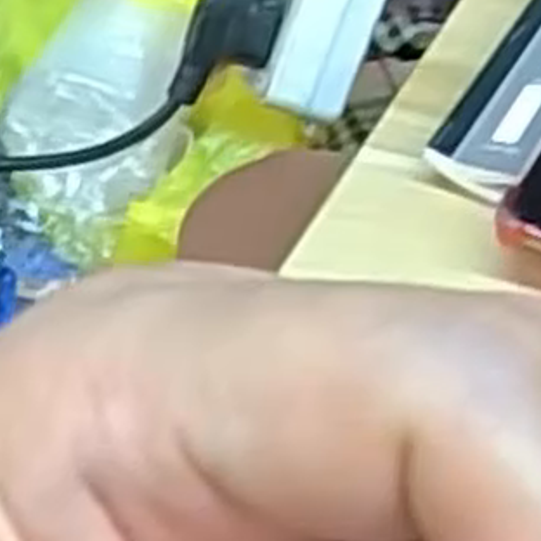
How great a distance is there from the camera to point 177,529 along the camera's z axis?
0.404 feet

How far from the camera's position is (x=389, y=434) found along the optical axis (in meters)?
0.11

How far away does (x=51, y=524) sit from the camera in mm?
126

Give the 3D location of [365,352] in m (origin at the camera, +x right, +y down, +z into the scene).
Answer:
(0.008, 0.007, 0.111)

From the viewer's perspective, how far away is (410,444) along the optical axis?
107mm

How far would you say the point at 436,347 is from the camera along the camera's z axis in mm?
110

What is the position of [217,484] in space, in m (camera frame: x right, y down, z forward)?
(-0.004, 0.018, 0.118)

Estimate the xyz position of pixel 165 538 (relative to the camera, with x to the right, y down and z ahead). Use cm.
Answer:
(-0.9, 2.4, 12.5)

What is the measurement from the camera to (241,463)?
0.380 feet

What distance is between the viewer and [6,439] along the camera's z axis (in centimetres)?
12.8

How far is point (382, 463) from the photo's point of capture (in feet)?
0.36

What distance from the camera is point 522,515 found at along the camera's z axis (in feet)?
0.34
